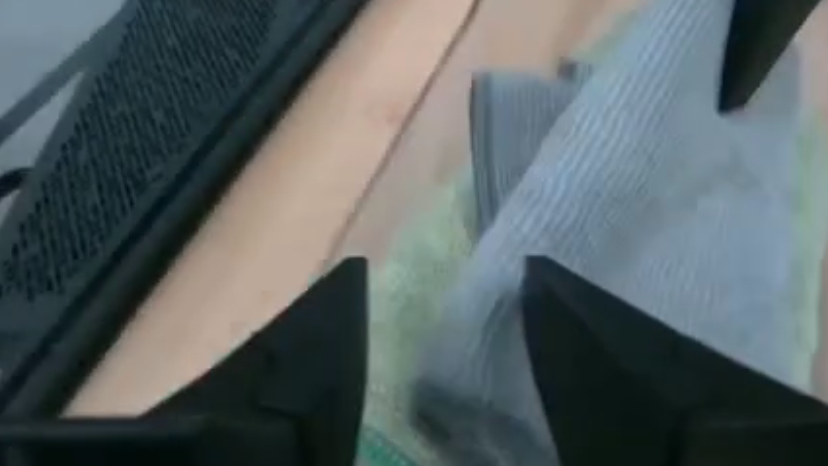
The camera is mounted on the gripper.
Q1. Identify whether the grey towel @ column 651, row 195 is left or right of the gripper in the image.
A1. Right.

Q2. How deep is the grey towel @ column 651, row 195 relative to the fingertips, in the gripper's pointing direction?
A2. Approximately 1.3 in.

